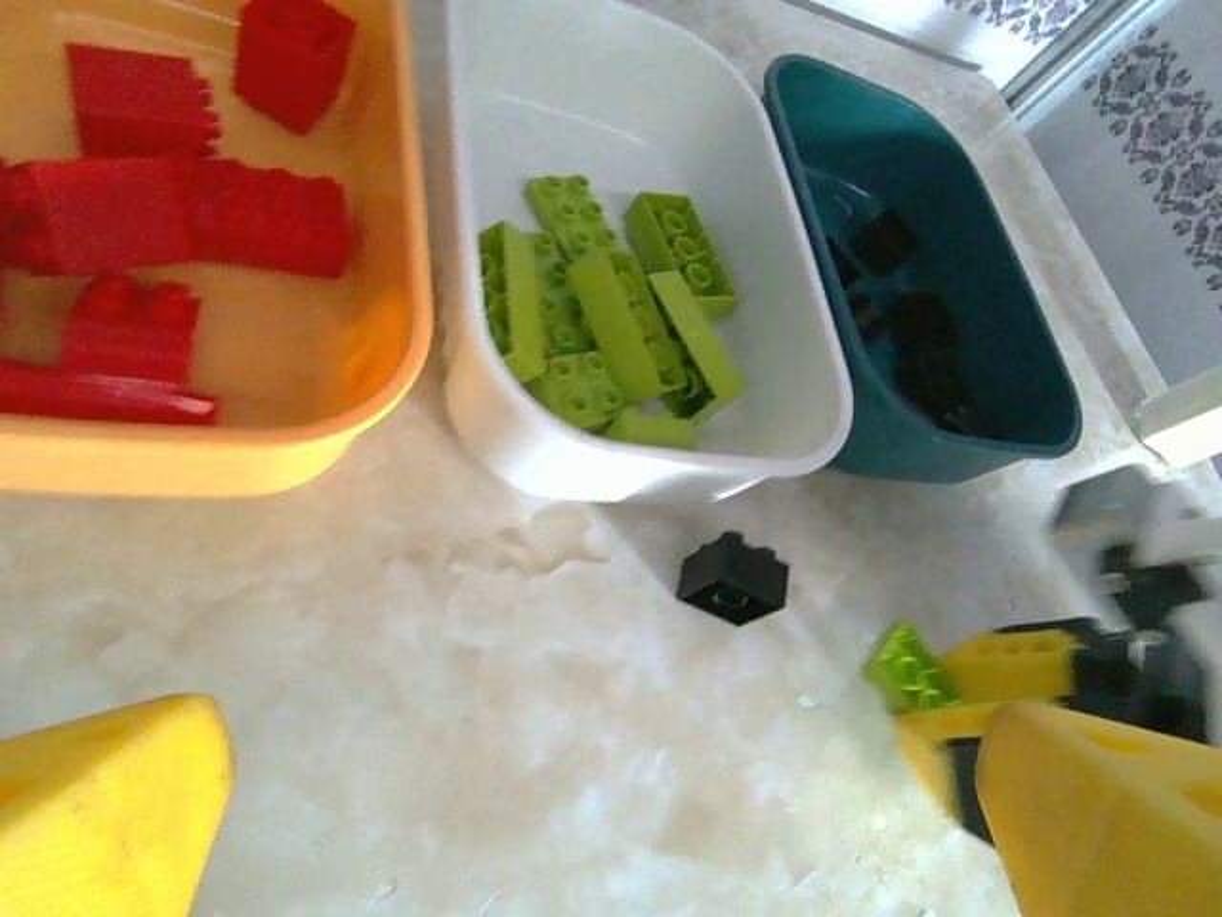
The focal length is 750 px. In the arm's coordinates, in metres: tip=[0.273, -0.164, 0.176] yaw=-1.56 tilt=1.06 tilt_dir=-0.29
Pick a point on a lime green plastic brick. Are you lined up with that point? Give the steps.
Lime green plastic brick: pixel (669, 237)
Where the gripper would land if lowered straight down: (340, 827)
Gap right in the picture ≈ 0.104 m
Gap up in the picture ≈ 0.263 m
Picture right, in the arm's axes = (cos(yaw), sin(yaw)) = (cos(-1.56), sin(-1.56)) = (0.011, -1.000)
Picture up, in the arm's axes = (-sin(yaw), cos(yaw)) = (1.000, 0.011)
Move = gap right × picture right + gap up × picture up = 0.104 × (0.011, -1.000) + 0.263 × (1.000, 0.011) = (0.264, -0.101) m
New position = tip + move = (0.273, -0.164) + (0.264, -0.101) = (0.537, -0.265) m
Distance to move = √(0.264² + (-0.101)²) = 0.283 m
Lined up (within 0.02 m)? 0.283 ≥ 0.02, so no
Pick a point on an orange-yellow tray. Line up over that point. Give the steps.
Orange-yellow tray: pixel (308, 358)
Where the gripper would land if lowered straight down: (340, 827)
Gap right in the picture ≈ -0.039 m
Gap up in the picture ≈ 0.151 m
Picture right, in the arm's axes = (cos(yaw), sin(yaw)) = (cos(-1.56), sin(-1.56)) = (0.011, -1.000)
Picture up, in the arm's axes = (-sin(yaw), cos(yaw)) = (1.000, 0.011)
Move = gap right × picture right + gap up × picture up = -0.039 × (0.011, -1.000) + 0.151 × (1.000, 0.011) = (0.151, 0.041) m
New position = tip + move = (0.273, -0.164) + (0.151, 0.041) = (0.424, -0.123) m
Distance to move = √(0.151² + 0.041²) = 0.156 m
Lined up before the move (within 0.02 m)? 0.156 ≥ 0.02, so no
